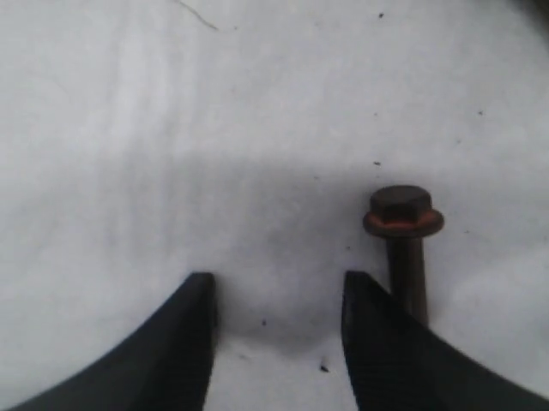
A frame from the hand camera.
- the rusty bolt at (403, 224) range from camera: 0.106m
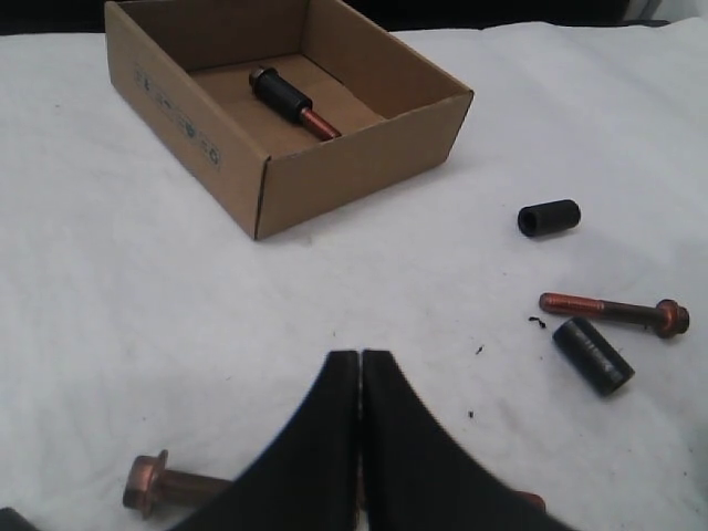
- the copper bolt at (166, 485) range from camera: 0.166m
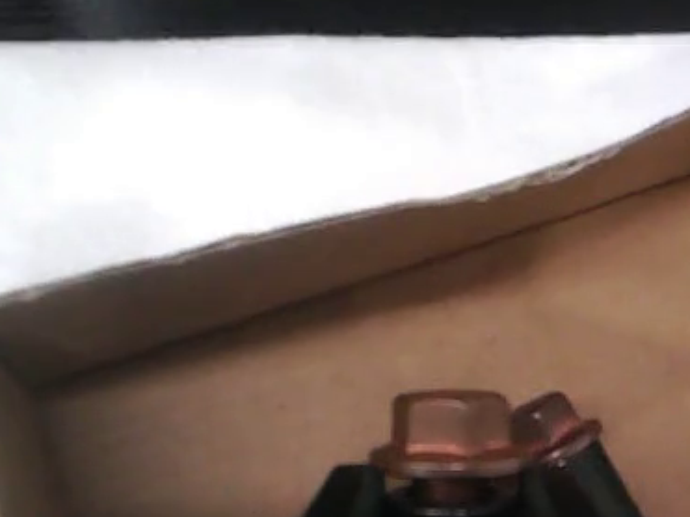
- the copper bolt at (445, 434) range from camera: 0.111m
